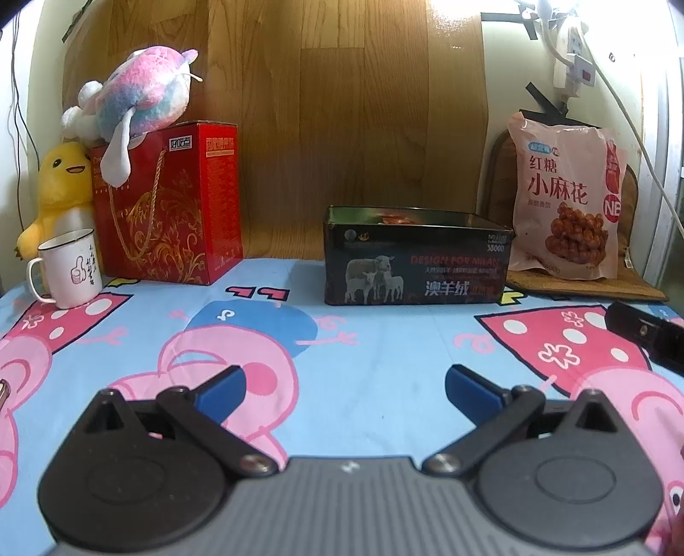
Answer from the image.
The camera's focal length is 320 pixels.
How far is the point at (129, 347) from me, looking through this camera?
Approximately 23.3 cm.
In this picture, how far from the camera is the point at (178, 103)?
Approximately 31.2 cm.
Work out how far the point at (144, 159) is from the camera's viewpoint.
Approximately 29.6 cm.
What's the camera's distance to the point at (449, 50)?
Approximately 33.1 cm.
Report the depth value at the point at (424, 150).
Approximately 40.3 cm.
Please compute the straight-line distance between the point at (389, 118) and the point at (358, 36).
Approximately 13.1 cm.
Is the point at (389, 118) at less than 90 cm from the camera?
Yep.
